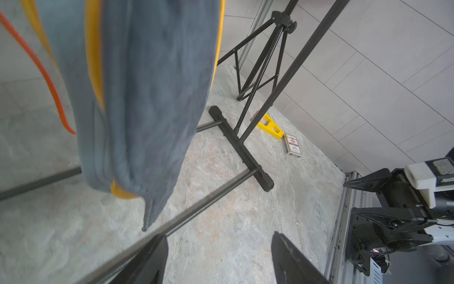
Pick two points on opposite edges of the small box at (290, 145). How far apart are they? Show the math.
Real size ≈ 9.3 cm
Edges: (287, 134), (295, 157)
Size in the image = sqrt((295 - 287)^2 + (157 - 134)^2) = 24 px
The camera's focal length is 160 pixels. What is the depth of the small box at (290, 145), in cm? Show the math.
Distance = focal length * real size / size in the image = 160 * 9.3 / 24 = 62.0 cm
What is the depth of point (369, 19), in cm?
50.6
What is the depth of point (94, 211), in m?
0.29
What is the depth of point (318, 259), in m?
0.42
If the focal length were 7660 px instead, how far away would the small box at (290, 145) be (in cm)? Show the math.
Distance = focal length * real size / size in the image = 7660 * 9.3 / 24 = 2968.2 cm
